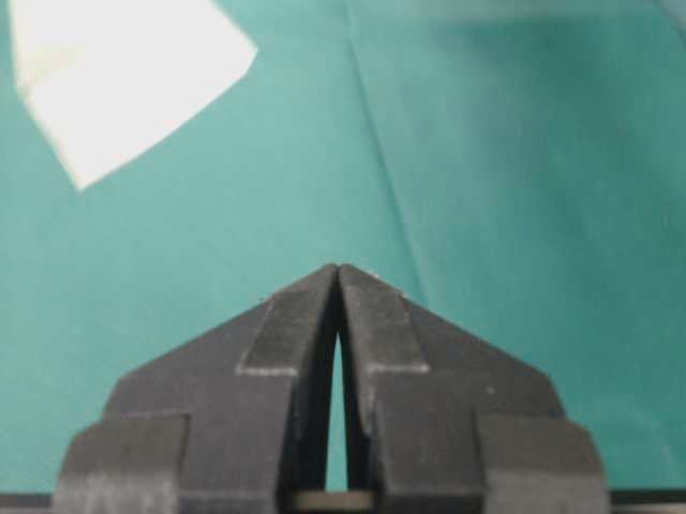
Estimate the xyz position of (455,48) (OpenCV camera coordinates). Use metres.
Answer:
(0.066, -0.125, 0.397)

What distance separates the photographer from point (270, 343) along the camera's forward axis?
9.2 centimetres

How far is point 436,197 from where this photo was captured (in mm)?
332

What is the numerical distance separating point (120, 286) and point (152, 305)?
0.054 feet

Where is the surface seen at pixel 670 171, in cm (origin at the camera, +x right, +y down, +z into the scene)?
(17.0, -4.9, 35.7)

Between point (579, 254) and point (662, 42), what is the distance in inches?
7.26

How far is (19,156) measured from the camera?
0.322m

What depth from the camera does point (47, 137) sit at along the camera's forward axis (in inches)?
13.02

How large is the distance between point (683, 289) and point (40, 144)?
0.305 meters

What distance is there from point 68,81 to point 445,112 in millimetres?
194

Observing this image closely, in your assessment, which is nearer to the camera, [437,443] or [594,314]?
[437,443]

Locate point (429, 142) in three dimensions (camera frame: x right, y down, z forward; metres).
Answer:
(0.046, -0.063, 0.353)

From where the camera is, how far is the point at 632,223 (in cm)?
33.5

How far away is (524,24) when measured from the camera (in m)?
0.417

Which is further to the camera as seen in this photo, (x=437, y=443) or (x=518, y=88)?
(x=518, y=88)

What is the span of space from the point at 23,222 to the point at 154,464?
268 millimetres

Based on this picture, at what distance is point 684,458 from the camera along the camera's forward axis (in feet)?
0.876

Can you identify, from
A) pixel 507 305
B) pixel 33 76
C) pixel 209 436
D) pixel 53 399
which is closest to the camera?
pixel 209 436

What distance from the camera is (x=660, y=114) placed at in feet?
1.254

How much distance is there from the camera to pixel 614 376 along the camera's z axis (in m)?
0.286

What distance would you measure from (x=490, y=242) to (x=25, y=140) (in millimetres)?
223

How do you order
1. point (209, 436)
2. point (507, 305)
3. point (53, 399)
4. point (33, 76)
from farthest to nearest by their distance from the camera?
point (33, 76) > point (507, 305) > point (53, 399) > point (209, 436)

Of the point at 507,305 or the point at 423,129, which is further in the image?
the point at 423,129
